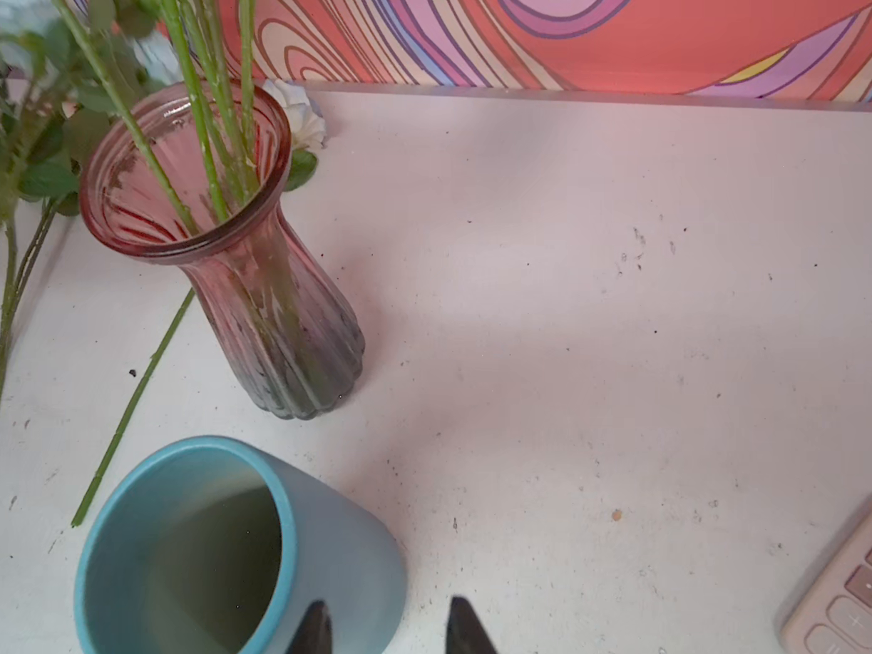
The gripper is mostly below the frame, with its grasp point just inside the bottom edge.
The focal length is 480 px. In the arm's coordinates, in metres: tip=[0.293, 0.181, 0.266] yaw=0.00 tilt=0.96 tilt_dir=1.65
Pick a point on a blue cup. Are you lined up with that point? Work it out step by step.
Blue cup: pixel (209, 501)
Where the gripper would land, going straight down: (430, 627)
Gap right in the image ~ -0.082 m
Gap up in the image ~ 0.041 m
Image right, in the arm's axes = (cos(yaw), sin(yaw)) = (cos(0.00), sin(0.00)) = (1.000, 0.000)
Image up, in the arm's axes = (-sin(yaw), cos(yaw)) = (0.000, 1.000)
Move = gap right * image right + gap up * image up = -0.082 * (1.000, 0.000) + 0.041 * (0.000, 1.000) = (-0.082, 0.041) m
Goal = tip + move = (0.293, 0.181) + (-0.082, 0.041) = (0.211, 0.222) m
Length of the move = sqrt((-0.082)**2 + 0.041**2) = 0.092 m
Lined up (within 0.02 m)? 0.092 >= 0.02, so no
